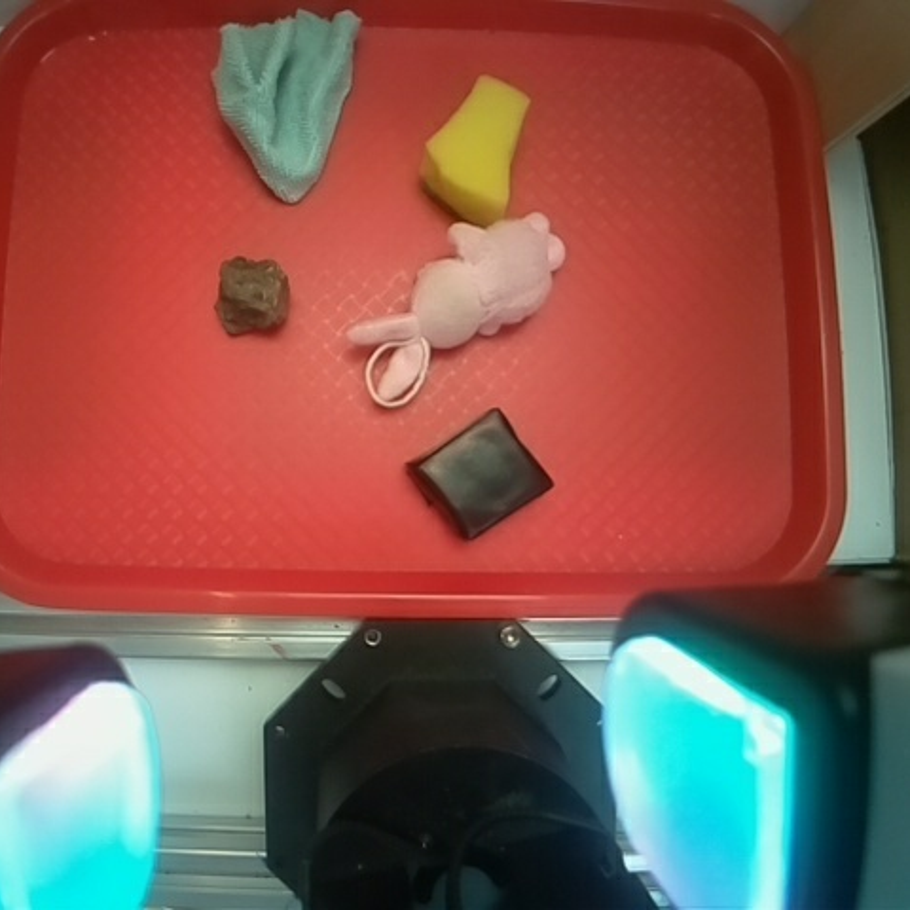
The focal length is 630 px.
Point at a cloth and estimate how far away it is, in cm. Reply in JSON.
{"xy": [285, 95], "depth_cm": 27.3}
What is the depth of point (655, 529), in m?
0.285
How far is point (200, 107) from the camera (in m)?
0.290
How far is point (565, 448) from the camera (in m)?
0.285
